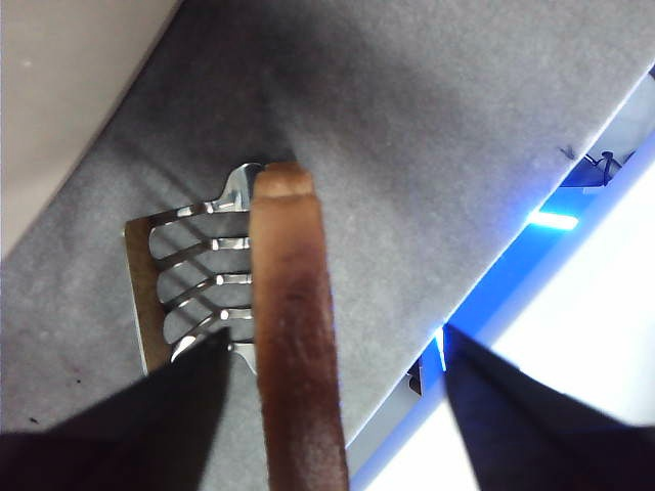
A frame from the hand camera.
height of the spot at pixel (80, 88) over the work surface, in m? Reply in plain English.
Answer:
Measured up from the work surface, the spot at pixel (80, 88) is at 0.050 metres.
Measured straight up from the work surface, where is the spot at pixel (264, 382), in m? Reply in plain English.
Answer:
Measured up from the work surface, the spot at pixel (264, 382) is at 0.141 metres.
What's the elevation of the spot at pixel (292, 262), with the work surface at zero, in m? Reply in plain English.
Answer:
Relative to the work surface, the height of the spot at pixel (292, 262) is 0.135 metres.
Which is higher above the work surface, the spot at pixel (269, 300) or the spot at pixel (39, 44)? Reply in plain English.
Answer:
The one that's higher is the spot at pixel (269, 300).
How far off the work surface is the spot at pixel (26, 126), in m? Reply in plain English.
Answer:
The spot at pixel (26, 126) is 0.067 metres above the work surface.
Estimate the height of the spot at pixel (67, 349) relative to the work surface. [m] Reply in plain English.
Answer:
Measured up from the work surface, the spot at pixel (67, 349) is at 0.000 metres.
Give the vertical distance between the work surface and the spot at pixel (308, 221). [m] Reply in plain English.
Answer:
Measured up from the work surface, the spot at pixel (308, 221) is at 0.128 metres.
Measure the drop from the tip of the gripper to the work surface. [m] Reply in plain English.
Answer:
The tool tip's height over the work surface is 0.109 metres.
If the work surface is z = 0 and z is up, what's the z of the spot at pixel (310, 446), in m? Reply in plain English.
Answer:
Relative to the work surface, the height of the spot at pixel (310, 446) is 0.143 metres.
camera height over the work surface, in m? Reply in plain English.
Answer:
The lens's height over the work surface is 0.233 metres.
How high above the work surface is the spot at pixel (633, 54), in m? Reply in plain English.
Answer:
Measured up from the work surface, the spot at pixel (633, 54) is at 0.000 metres.
